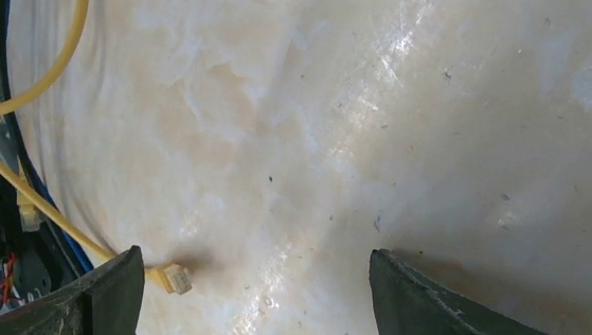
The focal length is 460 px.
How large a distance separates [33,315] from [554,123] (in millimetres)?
125

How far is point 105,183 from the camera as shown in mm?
272

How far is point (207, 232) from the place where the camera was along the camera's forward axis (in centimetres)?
21.2

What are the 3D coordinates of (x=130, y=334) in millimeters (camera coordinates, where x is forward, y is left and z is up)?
(128, 48, -49)

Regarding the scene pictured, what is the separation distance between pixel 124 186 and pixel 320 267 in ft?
0.461

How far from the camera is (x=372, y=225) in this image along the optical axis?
0.152 metres

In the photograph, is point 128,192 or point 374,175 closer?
point 374,175

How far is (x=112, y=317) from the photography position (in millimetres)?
112

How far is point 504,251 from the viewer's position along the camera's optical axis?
0.414 ft

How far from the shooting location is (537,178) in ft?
0.390

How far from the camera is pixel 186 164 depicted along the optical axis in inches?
8.43

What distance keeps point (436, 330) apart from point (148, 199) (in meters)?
0.184

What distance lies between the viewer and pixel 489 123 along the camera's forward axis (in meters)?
0.125

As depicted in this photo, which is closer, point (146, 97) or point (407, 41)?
point (407, 41)

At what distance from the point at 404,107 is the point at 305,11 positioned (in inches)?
1.93

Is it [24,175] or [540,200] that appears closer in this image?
[540,200]

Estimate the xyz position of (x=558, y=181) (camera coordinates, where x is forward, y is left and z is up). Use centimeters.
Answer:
(11.6, -6.4, -0.4)
